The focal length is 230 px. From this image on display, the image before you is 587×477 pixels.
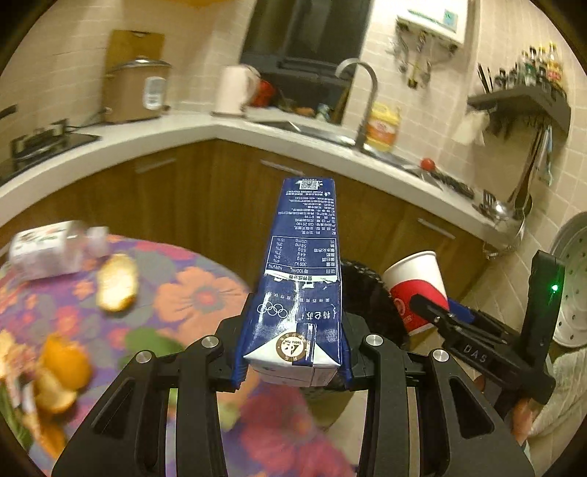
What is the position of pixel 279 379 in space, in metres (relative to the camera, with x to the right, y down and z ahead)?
(-0.006, 0.063, 0.090)

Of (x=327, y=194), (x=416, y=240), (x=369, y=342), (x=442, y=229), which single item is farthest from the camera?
(x=416, y=240)

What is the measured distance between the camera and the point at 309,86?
1017 mm

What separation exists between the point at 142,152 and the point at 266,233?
49.6 centimetres

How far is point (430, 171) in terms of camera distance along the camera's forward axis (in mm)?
813

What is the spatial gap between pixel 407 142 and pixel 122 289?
1.21 metres

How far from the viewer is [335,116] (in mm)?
1029

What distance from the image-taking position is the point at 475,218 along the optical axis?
495 mm

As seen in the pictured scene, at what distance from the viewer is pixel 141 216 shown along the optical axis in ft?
1.72

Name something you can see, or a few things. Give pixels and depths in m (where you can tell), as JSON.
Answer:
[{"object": "plastic bottle", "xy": [51, 250]}, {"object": "flowered bench", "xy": [191, 294], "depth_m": 0.238}, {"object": "milk carton", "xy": [303, 272], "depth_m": 0.101}]

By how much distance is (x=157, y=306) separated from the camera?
21.0 centimetres

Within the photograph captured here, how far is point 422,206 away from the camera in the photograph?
551 millimetres

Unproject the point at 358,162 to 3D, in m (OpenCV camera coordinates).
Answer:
(0.175, -0.215, 0.562)

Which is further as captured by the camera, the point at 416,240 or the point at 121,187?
the point at 416,240

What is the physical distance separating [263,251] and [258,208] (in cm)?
17.6

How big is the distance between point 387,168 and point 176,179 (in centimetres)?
63.2

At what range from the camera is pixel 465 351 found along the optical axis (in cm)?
11.4

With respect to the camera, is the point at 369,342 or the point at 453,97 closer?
the point at 369,342
